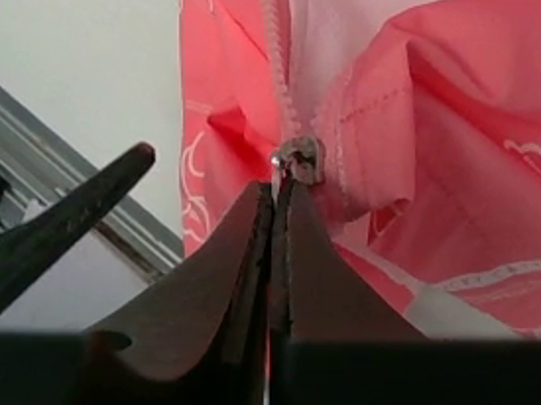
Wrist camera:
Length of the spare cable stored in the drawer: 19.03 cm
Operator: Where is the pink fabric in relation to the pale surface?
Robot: On top of it
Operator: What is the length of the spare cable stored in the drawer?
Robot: The spare cable stored in the drawer is 19.03 cm long.
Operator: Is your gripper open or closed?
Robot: Closed
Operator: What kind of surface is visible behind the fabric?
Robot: A plain, pale whitish surface is visible behind the fabric.
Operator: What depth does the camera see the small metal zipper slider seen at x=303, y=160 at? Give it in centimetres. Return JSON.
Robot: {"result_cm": 16.7}
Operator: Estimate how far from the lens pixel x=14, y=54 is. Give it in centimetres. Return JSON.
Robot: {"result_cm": 47.3}
